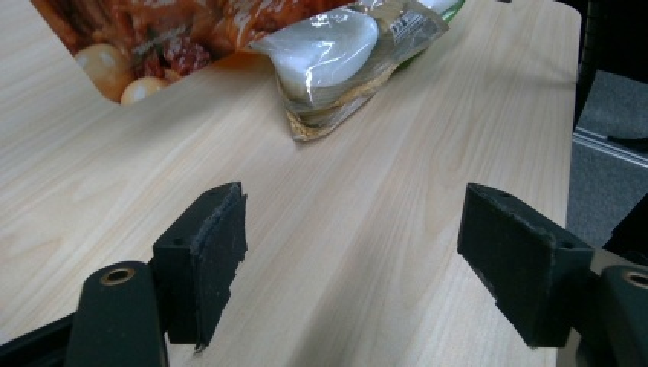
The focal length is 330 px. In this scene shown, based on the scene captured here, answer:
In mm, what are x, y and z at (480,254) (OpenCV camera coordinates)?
(43, 19, 91)

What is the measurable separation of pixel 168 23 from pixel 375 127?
0.449 feet

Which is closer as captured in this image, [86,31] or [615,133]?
[86,31]

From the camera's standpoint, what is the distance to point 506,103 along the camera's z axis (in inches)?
9.92

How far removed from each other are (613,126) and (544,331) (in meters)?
1.486

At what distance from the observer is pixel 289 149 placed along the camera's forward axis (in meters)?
0.213

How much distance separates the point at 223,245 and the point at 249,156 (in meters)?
0.132

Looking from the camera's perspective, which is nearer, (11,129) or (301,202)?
(301,202)

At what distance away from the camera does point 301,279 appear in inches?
6.46

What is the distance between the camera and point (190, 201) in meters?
0.187

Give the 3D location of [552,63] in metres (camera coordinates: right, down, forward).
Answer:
(0.200, -0.105, 0.288)

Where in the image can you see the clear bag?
[352,52]

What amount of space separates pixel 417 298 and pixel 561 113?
193 mm

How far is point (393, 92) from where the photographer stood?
25.2cm

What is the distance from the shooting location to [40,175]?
191mm

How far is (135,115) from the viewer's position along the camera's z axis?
223mm

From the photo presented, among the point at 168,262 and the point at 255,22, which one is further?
the point at 255,22

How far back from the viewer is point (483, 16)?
0.332m
